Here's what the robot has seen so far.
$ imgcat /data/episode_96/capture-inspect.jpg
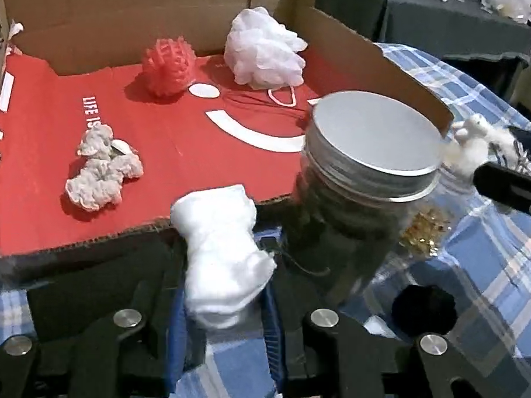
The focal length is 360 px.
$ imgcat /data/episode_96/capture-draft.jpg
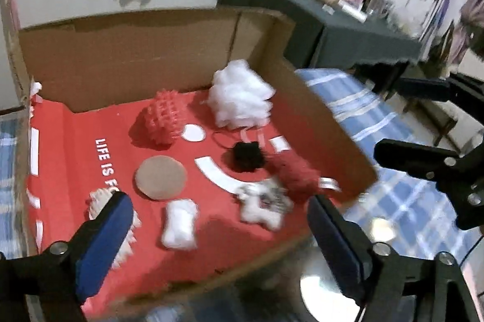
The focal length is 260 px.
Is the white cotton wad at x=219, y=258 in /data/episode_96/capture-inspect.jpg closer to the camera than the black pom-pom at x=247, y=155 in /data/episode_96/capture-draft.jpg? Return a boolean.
True

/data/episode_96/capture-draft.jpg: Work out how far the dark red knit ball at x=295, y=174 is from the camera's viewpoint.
Roughly 11.3in.

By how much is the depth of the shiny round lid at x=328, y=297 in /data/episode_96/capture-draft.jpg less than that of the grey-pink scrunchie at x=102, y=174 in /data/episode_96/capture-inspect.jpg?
5.3in.

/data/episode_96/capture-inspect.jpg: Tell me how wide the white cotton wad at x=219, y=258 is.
Roughly 0.9in.

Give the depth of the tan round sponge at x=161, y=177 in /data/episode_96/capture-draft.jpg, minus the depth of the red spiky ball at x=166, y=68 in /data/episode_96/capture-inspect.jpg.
-2.2in.

